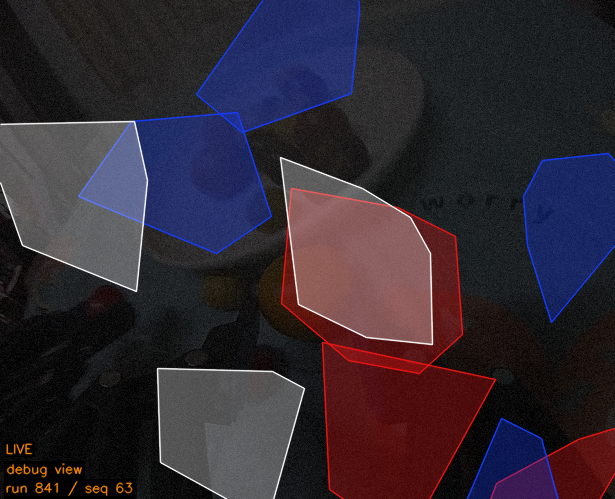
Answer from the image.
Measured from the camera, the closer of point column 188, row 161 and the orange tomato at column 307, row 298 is the orange tomato at column 307, row 298.
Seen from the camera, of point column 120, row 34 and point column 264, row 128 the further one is point column 120, row 34.
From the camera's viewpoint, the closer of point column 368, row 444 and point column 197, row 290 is point column 368, row 444.
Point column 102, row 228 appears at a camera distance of 0.338 m.
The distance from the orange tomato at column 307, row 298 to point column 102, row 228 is 0.359 m.
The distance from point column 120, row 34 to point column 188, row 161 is 1.041 m.
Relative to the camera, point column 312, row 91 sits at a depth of 0.224 m.
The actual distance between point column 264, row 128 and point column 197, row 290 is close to 0.134 m.
